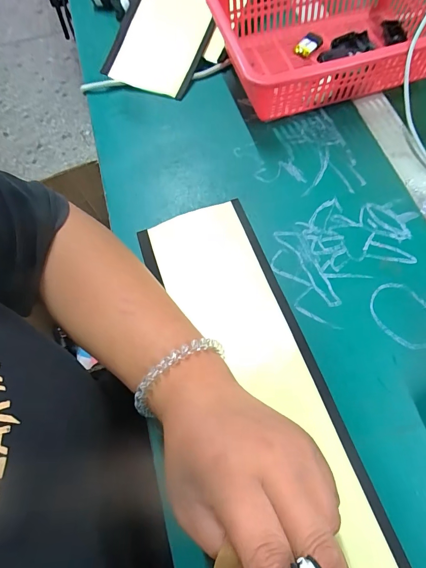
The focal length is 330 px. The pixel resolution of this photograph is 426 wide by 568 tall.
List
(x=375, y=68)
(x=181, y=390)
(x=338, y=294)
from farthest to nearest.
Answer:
(x=375, y=68) > (x=338, y=294) > (x=181, y=390)

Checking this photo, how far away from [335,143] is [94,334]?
1.057 ft

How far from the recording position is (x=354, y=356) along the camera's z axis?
0.261 m

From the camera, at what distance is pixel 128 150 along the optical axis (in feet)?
1.360

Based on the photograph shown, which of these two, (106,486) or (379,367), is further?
(379,367)

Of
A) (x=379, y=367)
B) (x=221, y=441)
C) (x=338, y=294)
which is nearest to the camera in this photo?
(x=221, y=441)

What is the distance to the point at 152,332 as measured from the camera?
232mm

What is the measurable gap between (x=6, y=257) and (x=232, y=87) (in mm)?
333

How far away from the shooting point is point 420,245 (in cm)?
30.2

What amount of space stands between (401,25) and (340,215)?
0.304 m

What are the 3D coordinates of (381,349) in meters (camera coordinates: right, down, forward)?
(0.143, 0.056, 0.261)

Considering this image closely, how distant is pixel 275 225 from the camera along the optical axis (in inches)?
13.08

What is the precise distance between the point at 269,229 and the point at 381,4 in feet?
1.230

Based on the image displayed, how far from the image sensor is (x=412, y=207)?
1.054ft

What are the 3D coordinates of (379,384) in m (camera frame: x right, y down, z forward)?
(0.136, 0.082, 0.248)

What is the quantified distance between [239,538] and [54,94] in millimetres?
1986

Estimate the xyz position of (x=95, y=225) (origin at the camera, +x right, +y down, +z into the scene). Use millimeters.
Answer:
(-98, -47, 299)

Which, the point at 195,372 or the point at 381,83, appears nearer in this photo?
the point at 195,372

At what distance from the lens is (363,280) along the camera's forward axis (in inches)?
11.49

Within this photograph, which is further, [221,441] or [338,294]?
[338,294]

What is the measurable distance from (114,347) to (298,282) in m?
0.169

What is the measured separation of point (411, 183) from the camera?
1.103 ft

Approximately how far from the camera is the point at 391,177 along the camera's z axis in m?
0.344
